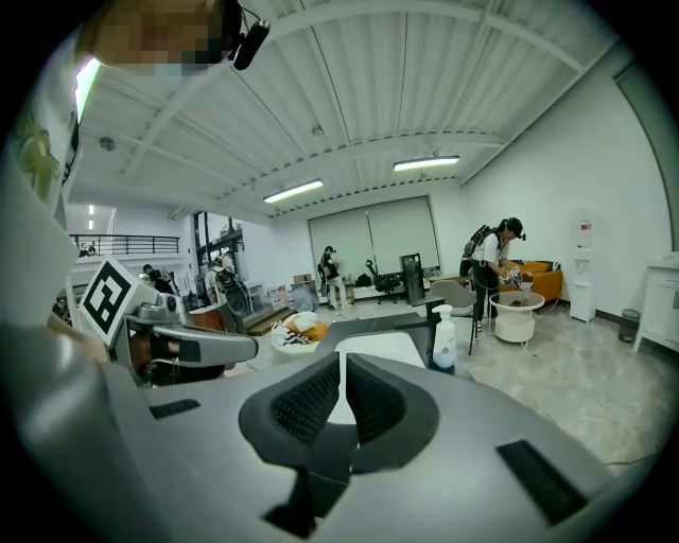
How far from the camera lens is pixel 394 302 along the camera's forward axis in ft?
12.49

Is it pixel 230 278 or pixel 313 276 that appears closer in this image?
pixel 230 278

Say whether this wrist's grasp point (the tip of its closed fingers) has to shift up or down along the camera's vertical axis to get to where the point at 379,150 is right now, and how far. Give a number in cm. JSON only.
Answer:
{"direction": "up", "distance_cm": 205.2}

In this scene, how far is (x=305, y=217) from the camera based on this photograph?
4.64 m

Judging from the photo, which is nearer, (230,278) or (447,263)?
(230,278)

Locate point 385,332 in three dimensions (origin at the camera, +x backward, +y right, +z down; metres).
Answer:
(-0.695, 0.193, 0.269)

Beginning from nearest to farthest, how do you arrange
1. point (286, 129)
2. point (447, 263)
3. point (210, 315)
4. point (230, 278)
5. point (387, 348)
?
point (387, 348) → point (286, 129) → point (210, 315) → point (230, 278) → point (447, 263)

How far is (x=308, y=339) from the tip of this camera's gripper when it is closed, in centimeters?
208.8

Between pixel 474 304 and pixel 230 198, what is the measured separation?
14.906 feet

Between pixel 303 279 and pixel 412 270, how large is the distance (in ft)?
9.58

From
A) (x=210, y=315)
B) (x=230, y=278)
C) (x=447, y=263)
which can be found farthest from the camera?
(x=447, y=263)

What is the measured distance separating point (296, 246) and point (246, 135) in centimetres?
336.1

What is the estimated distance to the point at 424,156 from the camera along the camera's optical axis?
2.67m

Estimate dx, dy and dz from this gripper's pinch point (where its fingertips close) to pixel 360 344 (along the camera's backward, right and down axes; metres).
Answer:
(-0.573, 0.083, 0.262)

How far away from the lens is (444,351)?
0.36 meters

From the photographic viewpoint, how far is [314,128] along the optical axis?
1.76 metres

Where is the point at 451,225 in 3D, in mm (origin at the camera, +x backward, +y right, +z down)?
(-3788, 2935, -1308)

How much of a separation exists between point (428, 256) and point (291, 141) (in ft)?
13.60

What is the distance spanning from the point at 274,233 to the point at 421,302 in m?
5.18

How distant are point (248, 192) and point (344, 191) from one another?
2.38 metres

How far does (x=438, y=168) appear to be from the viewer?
3156 millimetres

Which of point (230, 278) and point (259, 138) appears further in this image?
point (230, 278)

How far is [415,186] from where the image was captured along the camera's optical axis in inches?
156.26

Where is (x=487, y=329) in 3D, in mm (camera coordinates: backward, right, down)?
(-1570, 1828, 708)

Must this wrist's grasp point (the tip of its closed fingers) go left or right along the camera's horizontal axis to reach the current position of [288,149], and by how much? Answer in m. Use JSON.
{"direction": "left", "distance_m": 0.852}

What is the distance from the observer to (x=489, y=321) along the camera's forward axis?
1586mm

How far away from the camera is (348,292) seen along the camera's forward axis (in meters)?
4.54
